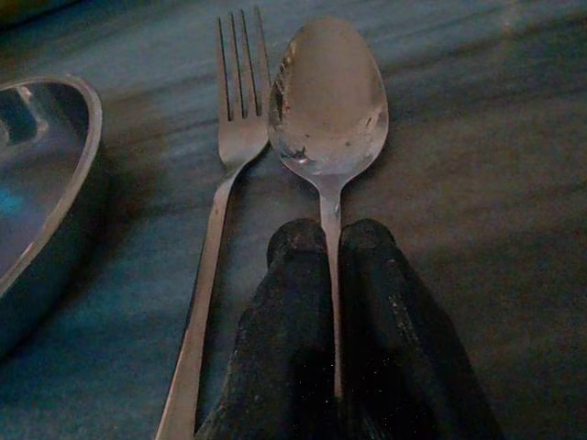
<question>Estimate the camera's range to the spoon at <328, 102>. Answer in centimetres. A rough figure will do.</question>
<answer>12</answer>
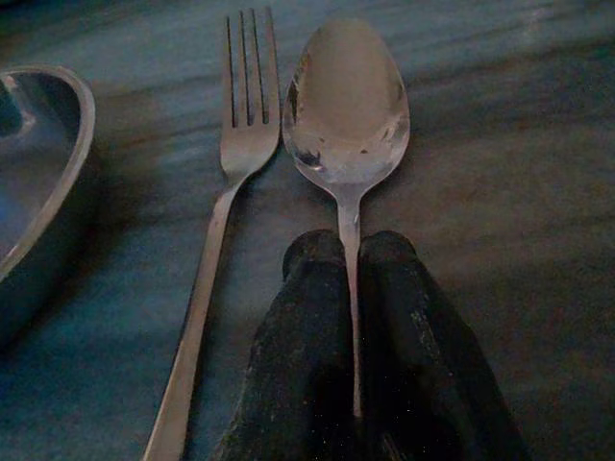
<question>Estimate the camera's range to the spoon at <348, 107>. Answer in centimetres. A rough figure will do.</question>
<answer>12</answer>
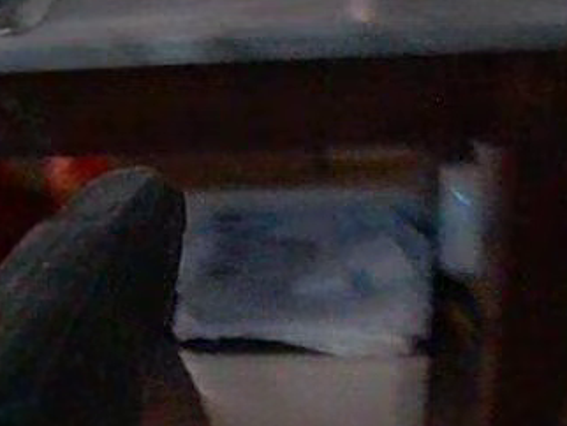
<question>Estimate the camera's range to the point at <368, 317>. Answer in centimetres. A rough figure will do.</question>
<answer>82</answer>
